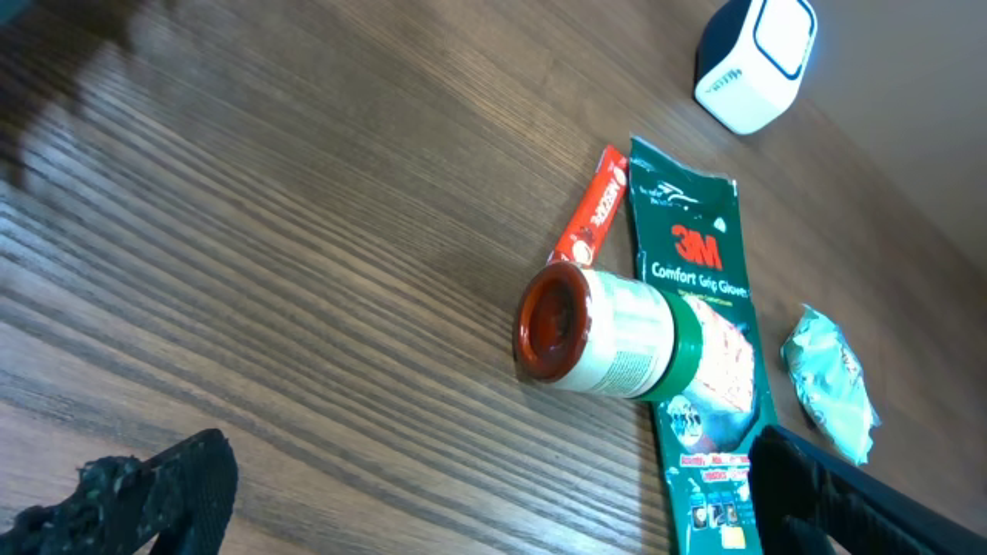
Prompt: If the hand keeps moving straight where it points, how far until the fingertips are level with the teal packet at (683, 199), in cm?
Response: Approximately 31.5cm

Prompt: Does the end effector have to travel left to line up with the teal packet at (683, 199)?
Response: No

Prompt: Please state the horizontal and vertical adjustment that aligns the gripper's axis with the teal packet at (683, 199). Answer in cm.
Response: 15.0cm to the right, 4.6cm down

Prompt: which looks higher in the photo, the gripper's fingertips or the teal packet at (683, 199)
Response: The teal packet at (683, 199)

